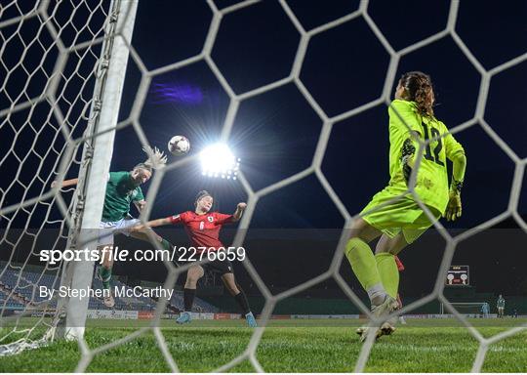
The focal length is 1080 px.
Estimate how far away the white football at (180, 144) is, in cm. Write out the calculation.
Edge pixels: (167, 145), (190, 145)
True size ≈ 13.3 cm
Apparent size = 190 − 167 = 23 px
Distance = focal length × true size / apparent size = 1080 × 13.3 / 23 = 624.5 cm
